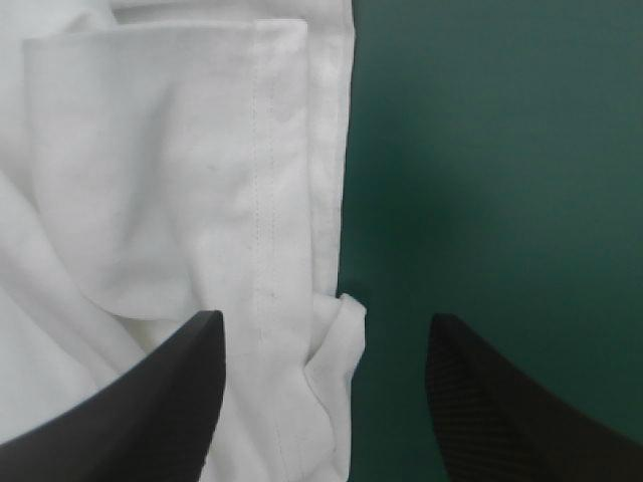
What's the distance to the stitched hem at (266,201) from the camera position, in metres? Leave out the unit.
0.191
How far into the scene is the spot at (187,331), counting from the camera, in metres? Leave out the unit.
0.105
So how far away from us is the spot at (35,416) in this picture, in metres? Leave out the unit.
0.224
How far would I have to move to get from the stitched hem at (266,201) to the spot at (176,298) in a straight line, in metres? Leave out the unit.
0.058
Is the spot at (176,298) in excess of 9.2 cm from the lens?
Yes.
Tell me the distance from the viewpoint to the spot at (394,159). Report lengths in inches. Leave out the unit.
7.6
